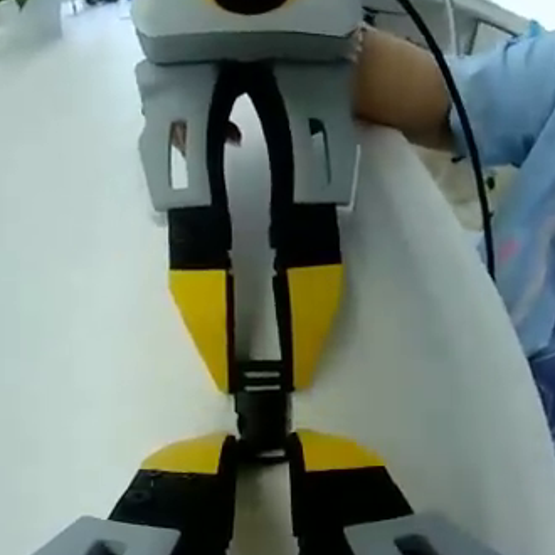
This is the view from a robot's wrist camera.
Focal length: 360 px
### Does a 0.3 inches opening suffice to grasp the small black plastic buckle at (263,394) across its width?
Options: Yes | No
No

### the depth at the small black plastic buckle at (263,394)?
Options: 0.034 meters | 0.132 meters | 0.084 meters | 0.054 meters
0.132 meters

